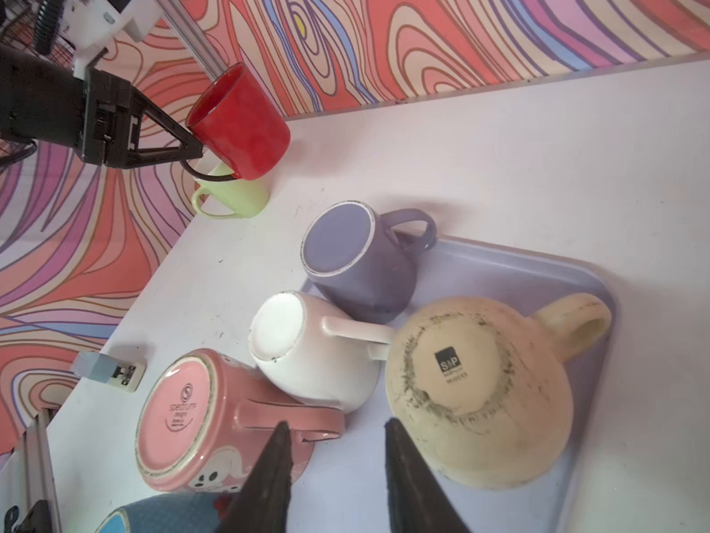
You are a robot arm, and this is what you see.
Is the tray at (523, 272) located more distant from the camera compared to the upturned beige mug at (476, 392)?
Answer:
Yes.
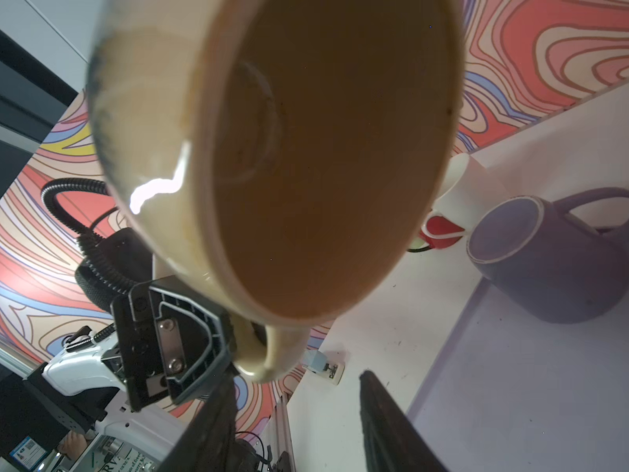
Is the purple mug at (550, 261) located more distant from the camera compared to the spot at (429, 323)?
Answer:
No.
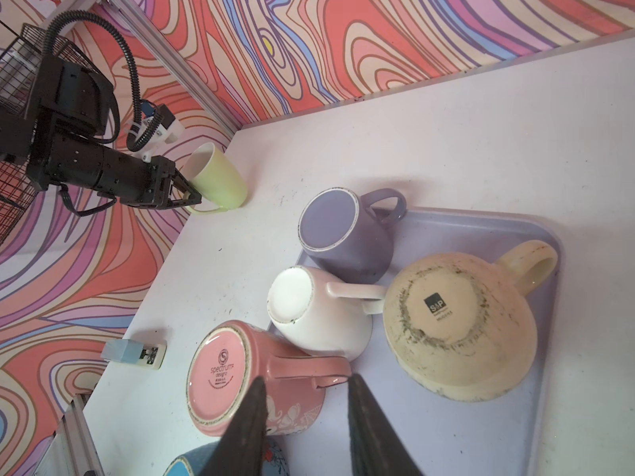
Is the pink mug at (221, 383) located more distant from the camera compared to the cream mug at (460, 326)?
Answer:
Yes.
